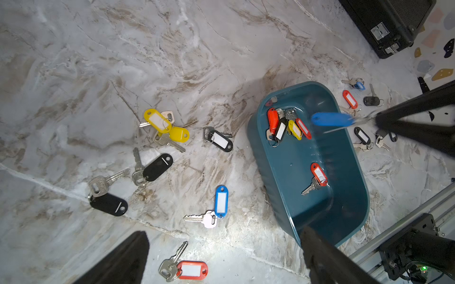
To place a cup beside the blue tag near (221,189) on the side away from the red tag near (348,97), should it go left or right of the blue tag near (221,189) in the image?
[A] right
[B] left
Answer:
B
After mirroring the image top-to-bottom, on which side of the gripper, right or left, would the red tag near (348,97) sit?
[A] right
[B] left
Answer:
A
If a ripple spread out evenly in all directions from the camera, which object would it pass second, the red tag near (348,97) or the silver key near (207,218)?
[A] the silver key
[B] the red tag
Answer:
B
